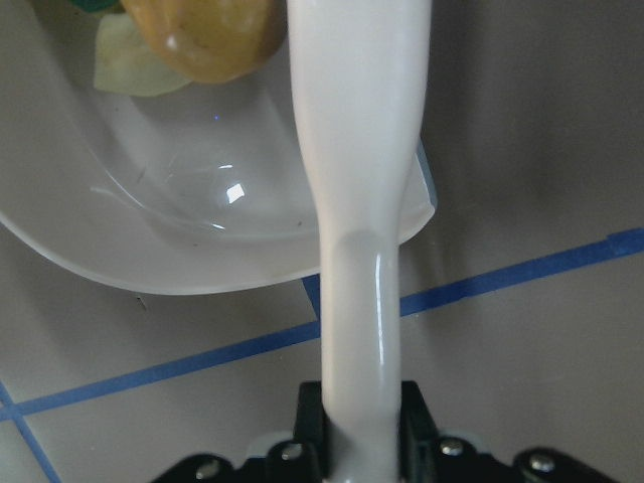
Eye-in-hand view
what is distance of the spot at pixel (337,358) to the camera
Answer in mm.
138 mm
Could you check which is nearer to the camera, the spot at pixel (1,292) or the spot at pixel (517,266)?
the spot at pixel (517,266)
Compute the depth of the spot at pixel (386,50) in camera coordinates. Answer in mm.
132 mm
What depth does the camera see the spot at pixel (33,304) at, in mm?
282 mm
